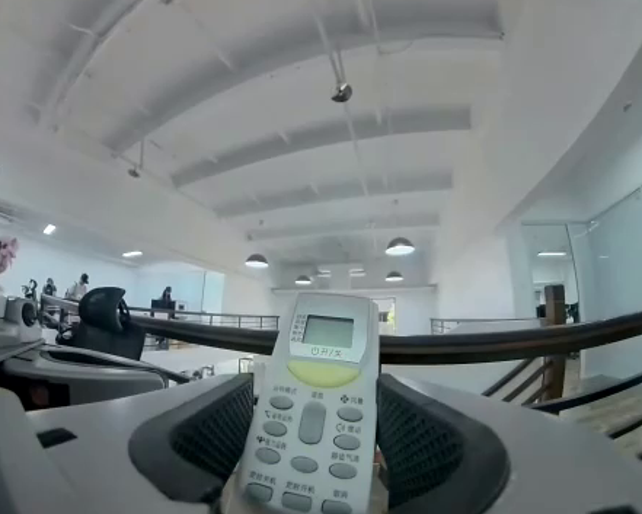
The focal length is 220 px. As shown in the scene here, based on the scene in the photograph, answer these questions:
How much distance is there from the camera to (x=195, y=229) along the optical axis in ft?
16.619

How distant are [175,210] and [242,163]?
233.1 centimetres

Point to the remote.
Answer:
(310, 439)

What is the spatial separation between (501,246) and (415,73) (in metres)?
2.574

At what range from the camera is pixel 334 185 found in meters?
4.576

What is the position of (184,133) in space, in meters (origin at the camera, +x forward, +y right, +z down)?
(2.972, -2.190, -2.033)

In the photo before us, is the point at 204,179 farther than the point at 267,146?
Yes

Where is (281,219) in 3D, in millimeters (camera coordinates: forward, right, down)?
(5601, -1010, -983)

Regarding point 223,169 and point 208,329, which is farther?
point 223,169

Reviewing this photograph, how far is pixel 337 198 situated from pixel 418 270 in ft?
11.376

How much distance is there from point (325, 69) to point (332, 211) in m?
3.279

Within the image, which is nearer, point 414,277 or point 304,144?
point 304,144

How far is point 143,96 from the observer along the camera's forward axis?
2.115m

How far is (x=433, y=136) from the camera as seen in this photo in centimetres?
305.2

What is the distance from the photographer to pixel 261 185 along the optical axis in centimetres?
455.6

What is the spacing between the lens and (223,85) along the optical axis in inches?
83.72

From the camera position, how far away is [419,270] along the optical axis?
628.0cm

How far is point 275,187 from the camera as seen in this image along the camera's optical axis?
4.618m
